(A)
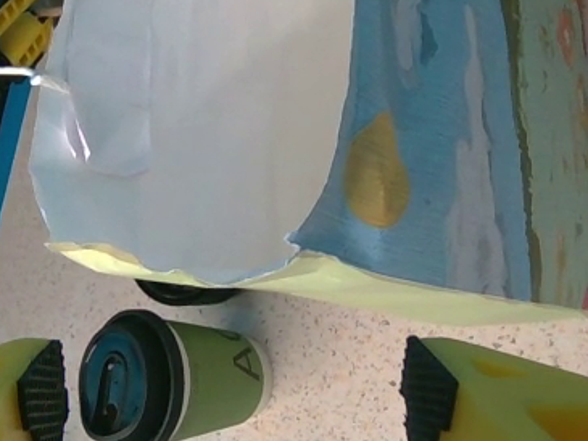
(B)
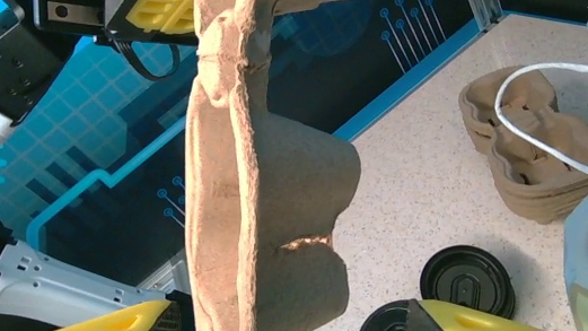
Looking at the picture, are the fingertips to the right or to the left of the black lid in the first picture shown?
right
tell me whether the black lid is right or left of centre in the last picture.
right
